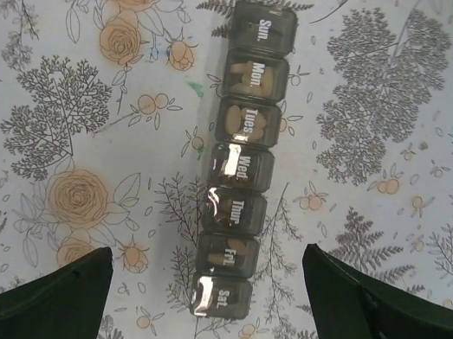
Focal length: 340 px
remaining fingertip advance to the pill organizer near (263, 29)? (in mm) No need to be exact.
That'd be 134 mm.
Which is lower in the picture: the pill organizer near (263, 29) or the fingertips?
In the picture, the fingertips appear lower than the pill organizer near (263, 29).
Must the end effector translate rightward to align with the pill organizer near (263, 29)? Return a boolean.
True
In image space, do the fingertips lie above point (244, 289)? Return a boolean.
True.
